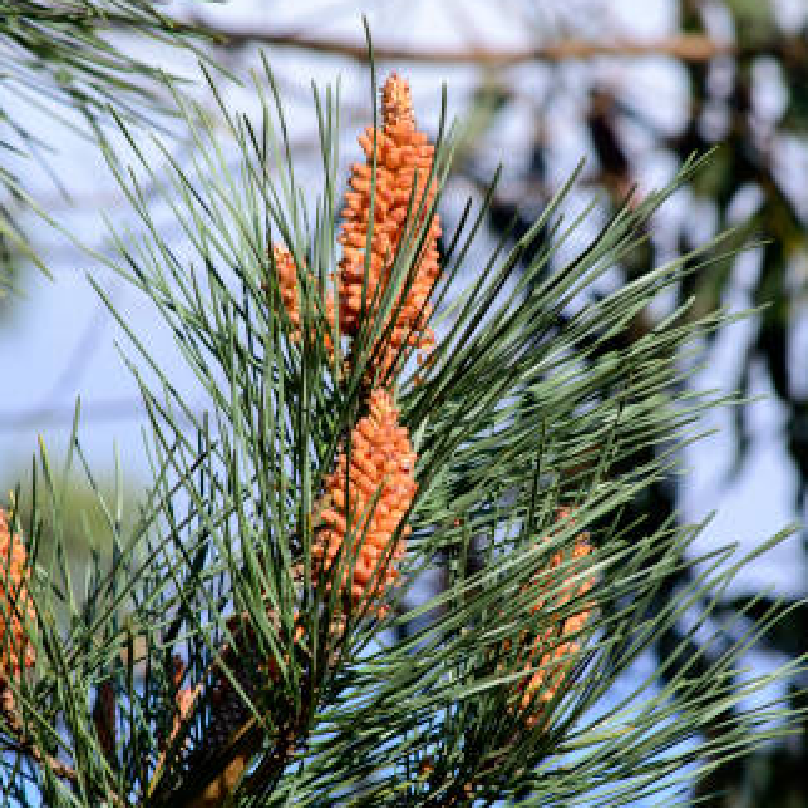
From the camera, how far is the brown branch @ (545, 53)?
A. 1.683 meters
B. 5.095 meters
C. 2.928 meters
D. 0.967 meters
A
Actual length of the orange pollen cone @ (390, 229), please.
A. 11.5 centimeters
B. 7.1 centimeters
B
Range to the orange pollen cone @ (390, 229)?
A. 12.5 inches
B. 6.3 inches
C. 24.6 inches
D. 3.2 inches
C
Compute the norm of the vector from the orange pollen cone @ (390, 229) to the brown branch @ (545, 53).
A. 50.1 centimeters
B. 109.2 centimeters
B
